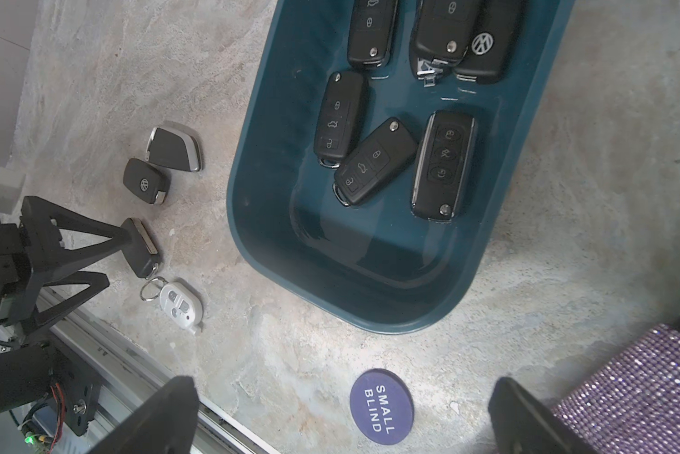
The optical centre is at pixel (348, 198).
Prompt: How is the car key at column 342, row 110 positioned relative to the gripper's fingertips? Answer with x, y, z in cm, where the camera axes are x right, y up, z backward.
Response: 0.0, 12.3, -14.0

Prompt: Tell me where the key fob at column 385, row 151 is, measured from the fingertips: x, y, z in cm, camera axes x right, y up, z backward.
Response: 3.1, 9.0, -12.5

